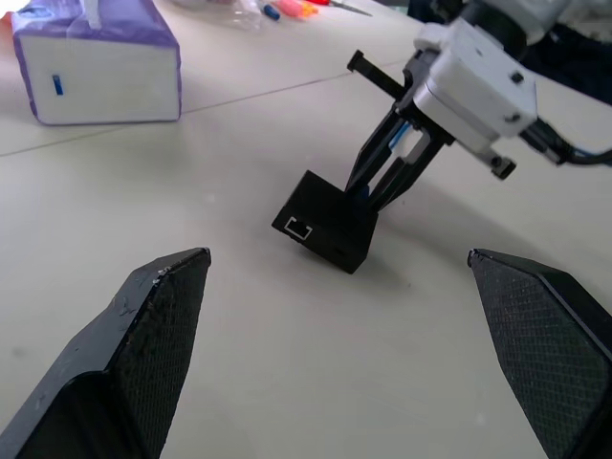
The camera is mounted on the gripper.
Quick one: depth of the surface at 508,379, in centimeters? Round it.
8 centimeters.
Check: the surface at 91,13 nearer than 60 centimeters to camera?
Yep.
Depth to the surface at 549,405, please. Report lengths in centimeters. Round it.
7 centimeters.
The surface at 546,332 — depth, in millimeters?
70 millimeters.
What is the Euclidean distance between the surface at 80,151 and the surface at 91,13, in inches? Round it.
4 inches.
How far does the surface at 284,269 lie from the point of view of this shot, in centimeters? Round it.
22 centimeters.
